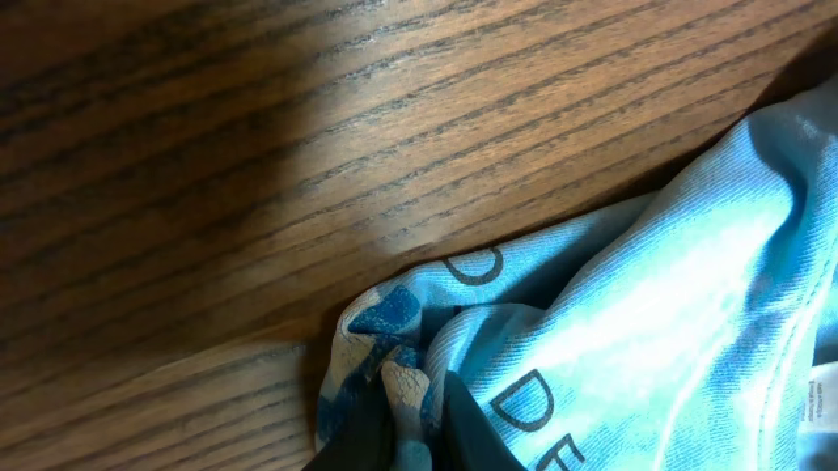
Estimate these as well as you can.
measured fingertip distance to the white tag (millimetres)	129
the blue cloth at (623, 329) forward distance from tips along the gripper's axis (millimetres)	14
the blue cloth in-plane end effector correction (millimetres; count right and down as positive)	+51, -5
